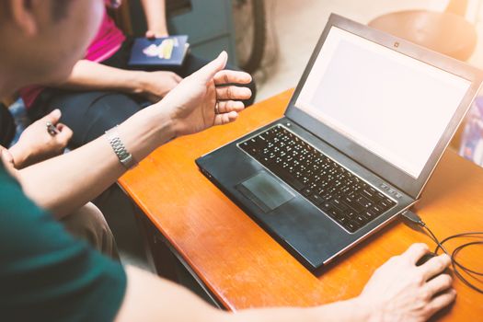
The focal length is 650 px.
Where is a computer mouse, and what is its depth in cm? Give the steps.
Position in the image: (429, 258)
Endpoints: (420, 258), (450, 272)
Size in the image = sqrt((450 - 420)^2 + (272 - 258)^2) = 33 px
True size: about 4.7 cm
Depth = focal length * true size / size in the image = 650 * 4.7 / 33 = 92.6 cm
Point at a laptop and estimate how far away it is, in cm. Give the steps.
Position in the image: (348, 141)
Endpoints: (257, 221), (442, 55)
Size in the image = sqrt((442 - 257)^2 + (221 - 55)^2) = 249 px
True size: about 39.6 cm
Depth = focal length * true size / size in the image = 650 * 39.6 / 249 = 103.4 cm
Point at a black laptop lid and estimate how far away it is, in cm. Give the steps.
Position in the image: (383, 101)
Endpoints: (307, 64), (453, 134)
Size in the image = sqrt((453 - 307)^2 + (134 - 64)^2) = 162 px
True size: about 25.9 cm
Depth = focal length * true size / size in the image = 650 * 25.9 / 162 = 103.9 cm
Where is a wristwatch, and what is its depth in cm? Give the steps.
Position in the image: (120, 148)
Endpoints: (109, 130), (131, 167)
Size in the image = sqrt((131 - 109)^2 + (167 - 130)^2) = 43 px
True size: about 7.1 cm
Depth = focal length * true size / size in the image = 650 * 7.1 / 43 = 107.3 cm
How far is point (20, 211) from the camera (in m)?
0.715
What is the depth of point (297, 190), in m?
1.036
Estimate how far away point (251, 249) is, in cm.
97.9
